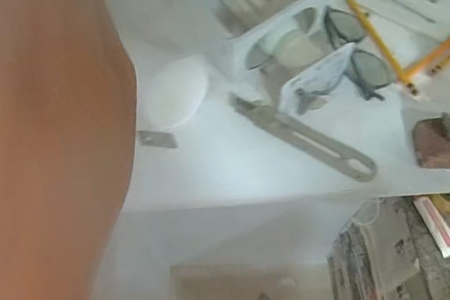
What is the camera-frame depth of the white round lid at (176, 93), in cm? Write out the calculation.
Edges: (176, 60), (176, 127)
True span across the view: about 7.4 cm
Span in the image = 127 - 60 = 67 px
Focal length: about 440 px
Distance = focal length * true span / span in the image = 440 * 7.4 / 67 = 48.6 cm
